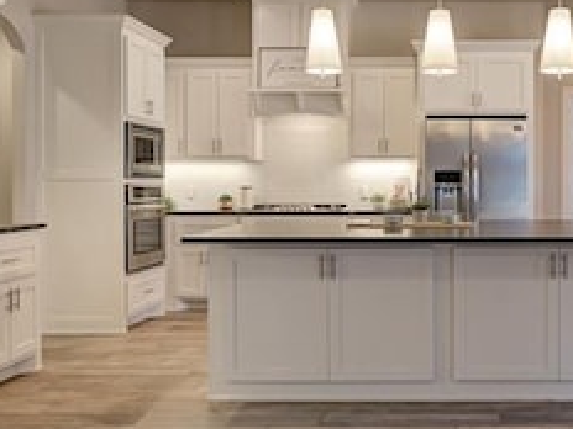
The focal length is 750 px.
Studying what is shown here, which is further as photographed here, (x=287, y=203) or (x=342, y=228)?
(x=287, y=203)

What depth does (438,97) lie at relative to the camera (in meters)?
6.68

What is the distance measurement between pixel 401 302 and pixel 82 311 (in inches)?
125

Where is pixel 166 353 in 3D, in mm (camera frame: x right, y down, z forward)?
(-781, 960, 5508)

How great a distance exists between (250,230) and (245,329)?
57 centimetres

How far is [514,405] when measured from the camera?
3.89 m

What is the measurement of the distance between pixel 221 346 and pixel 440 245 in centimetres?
131

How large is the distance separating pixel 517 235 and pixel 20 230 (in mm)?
2990

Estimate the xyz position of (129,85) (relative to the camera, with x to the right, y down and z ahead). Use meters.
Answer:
(-1.20, -1.05, 6.27)

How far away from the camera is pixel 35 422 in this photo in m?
4.10

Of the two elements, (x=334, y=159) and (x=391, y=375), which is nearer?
(x=391, y=375)

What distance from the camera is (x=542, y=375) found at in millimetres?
3881

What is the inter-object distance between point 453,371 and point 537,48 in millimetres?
3781

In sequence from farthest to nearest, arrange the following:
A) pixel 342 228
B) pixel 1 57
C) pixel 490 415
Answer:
pixel 1 57 → pixel 342 228 → pixel 490 415

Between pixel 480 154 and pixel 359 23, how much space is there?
6.43 ft

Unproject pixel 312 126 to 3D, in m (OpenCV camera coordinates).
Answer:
(0.30, -0.88, 7.48)

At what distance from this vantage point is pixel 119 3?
7.72m

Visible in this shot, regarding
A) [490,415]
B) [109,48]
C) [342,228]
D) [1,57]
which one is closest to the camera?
[490,415]

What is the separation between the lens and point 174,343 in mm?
5817

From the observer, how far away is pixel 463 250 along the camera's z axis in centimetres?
391

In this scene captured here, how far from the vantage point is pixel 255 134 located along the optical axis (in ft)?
23.8

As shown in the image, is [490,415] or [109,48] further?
[109,48]

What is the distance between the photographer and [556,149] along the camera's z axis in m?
7.01
